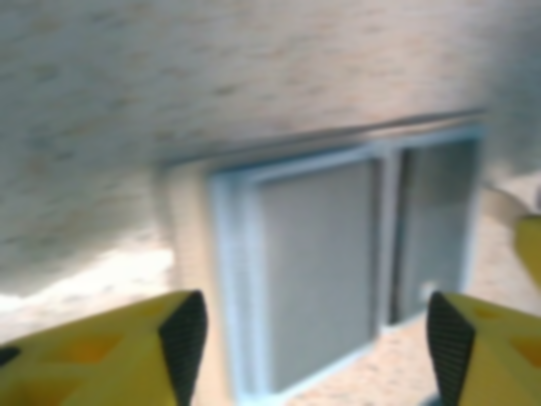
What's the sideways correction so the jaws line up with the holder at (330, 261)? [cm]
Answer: right by 0.6 centimeters
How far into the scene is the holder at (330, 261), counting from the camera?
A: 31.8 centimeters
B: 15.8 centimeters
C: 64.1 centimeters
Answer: B
